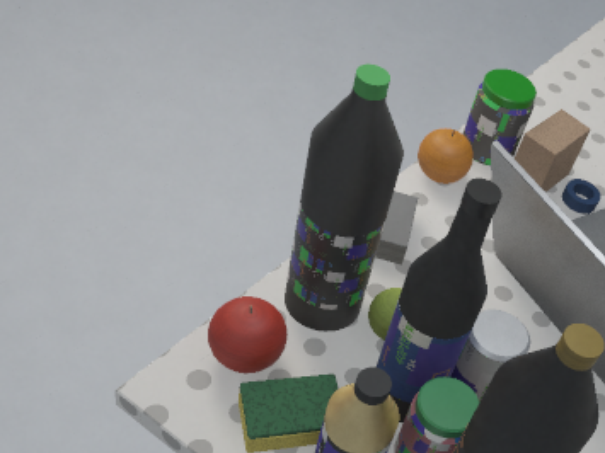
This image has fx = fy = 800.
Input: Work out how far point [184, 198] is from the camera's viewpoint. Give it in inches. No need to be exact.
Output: 78
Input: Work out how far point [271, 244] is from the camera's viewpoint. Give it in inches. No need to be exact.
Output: 75
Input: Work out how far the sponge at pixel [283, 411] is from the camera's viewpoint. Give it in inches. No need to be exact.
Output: 31
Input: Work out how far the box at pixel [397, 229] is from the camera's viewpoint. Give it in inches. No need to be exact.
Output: 39
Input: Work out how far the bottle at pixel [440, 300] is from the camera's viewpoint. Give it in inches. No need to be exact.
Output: 27
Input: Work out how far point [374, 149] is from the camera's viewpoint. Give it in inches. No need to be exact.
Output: 29
